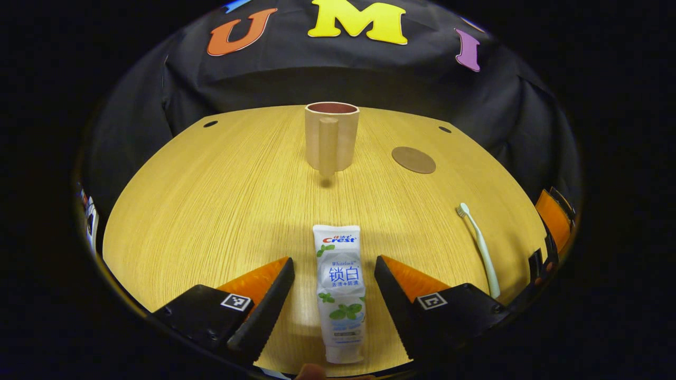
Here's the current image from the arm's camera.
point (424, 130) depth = 41.9cm
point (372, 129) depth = 37.0cm
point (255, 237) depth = 15.7cm
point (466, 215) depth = 19.5cm
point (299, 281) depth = 13.0cm
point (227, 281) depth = 11.5cm
